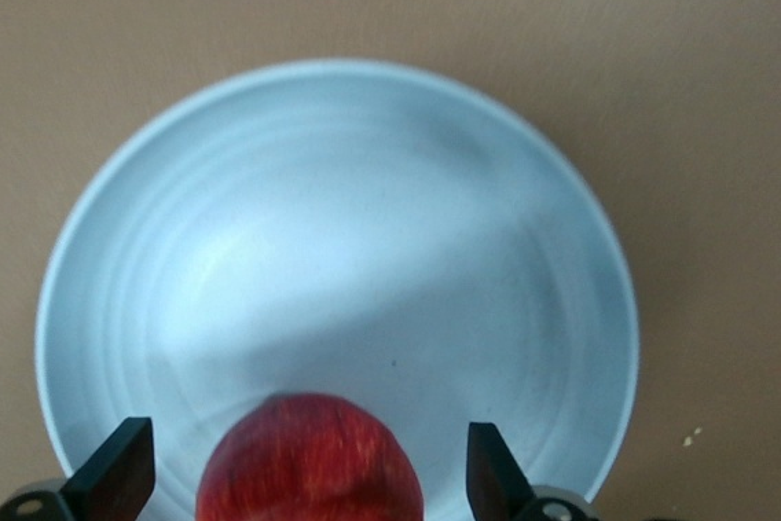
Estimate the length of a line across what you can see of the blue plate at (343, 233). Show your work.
Physical size: about 19.4 cm
Opposite edges: (36, 318), (637, 318)
Size in pixels = 637 - 36 = 601 px
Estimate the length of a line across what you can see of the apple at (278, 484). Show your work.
Physical size: about 6.8 cm
Opposite edges: (200, 484), (418, 484)
Size in pixels = 418 - 200 = 218 px
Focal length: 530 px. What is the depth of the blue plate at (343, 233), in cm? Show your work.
Depth = focal length * physical size / size in pixels = 530 * 19.4 / 601 = 17.1 cm
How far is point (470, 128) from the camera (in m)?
0.17
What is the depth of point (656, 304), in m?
0.20
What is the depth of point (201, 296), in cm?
19.3
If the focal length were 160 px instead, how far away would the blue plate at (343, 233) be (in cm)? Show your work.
Depth = focal length * physical size / size in pixels = 160 * 19.4 / 601 = 5.2 cm
